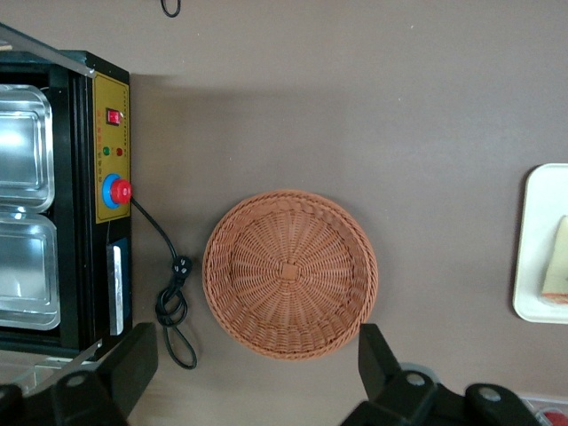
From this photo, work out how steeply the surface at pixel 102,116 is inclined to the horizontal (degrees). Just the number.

89

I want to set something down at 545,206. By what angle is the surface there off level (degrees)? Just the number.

0

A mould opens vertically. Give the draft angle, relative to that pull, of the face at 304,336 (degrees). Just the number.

43

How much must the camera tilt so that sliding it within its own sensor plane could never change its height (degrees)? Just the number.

10

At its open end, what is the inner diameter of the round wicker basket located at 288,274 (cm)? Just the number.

27.4

